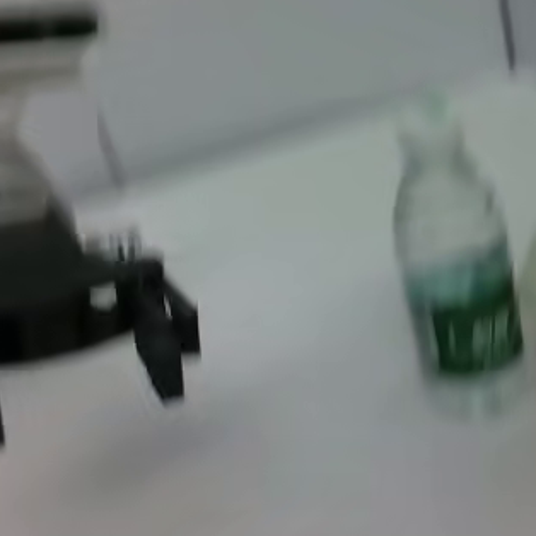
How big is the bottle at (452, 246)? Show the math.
Actual size ≈ 16.8 cm
Opposite edges: (428, 103), (479, 406)
Apparent size = √((479 − 428)² + (406 − 103)²) = 307 px
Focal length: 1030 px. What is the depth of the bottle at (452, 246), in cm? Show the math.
Depth = focal length × actual size / apparent size = 1030 × 16.8 / 307 = 56.4 cm
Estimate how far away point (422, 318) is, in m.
0.544
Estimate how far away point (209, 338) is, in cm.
68.4
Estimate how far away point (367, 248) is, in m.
0.759
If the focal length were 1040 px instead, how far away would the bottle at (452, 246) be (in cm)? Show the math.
Depth = focal length × actual size / apparent size = 1040 × 16.8 / 307 = 56.9 cm
